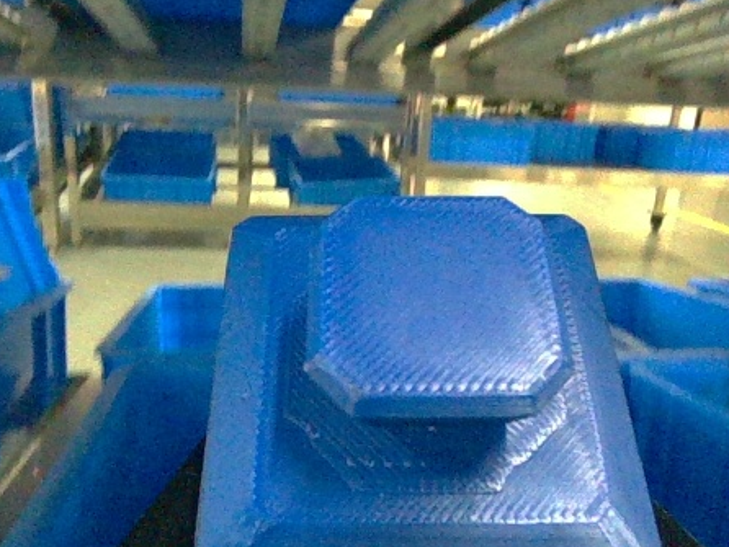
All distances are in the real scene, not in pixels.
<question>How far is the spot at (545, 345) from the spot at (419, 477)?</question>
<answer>1.8 cm</answer>
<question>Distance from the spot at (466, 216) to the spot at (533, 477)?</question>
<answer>2.8 cm</answer>
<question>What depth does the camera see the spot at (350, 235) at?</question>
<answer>7.0 cm</answer>
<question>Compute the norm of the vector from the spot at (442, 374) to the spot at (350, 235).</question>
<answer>1.8 cm</answer>
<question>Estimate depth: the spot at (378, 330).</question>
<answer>6.2 cm</answer>
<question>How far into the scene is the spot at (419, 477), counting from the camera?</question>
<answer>6.2 cm</answer>
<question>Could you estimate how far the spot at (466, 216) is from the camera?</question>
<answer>7.3 cm</answer>
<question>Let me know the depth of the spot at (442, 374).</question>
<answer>6.0 cm</answer>
